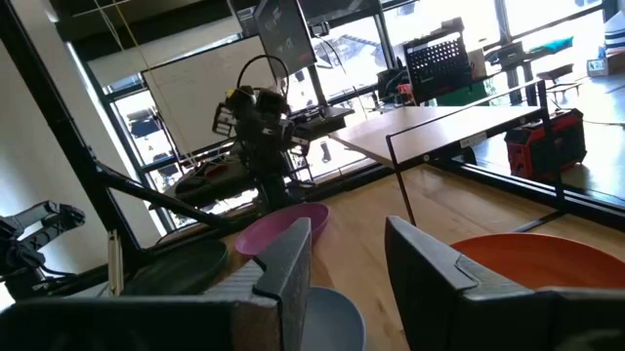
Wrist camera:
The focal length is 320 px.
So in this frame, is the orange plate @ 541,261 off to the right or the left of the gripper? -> Right
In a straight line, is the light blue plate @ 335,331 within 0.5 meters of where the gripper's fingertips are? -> Yes
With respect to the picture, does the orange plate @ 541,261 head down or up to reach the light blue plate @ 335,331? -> Down
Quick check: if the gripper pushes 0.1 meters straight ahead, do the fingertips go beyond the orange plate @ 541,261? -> No
